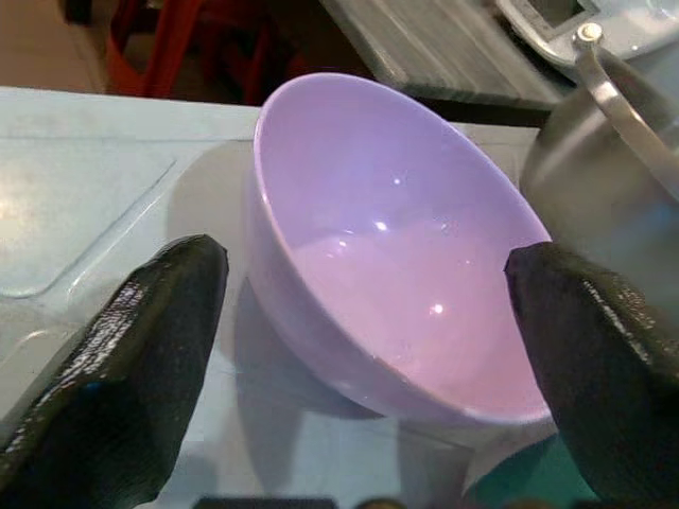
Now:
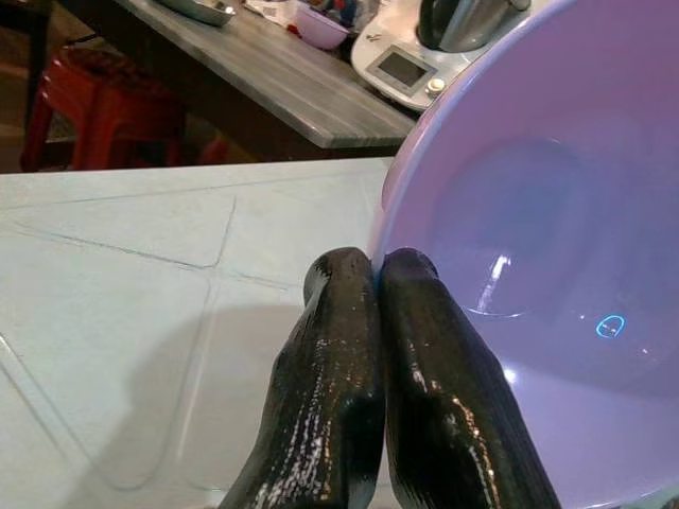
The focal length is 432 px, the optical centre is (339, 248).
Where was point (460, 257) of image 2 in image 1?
out of view
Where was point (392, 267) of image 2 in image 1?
on the gripper
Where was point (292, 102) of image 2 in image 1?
[372, 18]
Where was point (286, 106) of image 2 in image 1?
[360, 22]
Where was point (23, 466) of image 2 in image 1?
out of view
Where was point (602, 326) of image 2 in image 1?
out of view
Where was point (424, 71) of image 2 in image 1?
[581, 9]
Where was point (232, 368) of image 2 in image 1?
out of view
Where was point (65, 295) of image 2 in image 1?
out of view
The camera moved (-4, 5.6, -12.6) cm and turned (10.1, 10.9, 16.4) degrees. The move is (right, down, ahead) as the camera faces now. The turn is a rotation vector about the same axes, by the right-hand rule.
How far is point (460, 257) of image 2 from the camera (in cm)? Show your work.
In image 1: out of view, so can't triangulate
Depth ~ 13.8 cm
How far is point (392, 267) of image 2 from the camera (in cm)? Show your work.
In image 1: it moves with the camera, so can't triangulate
Depth ~ 8.5 cm
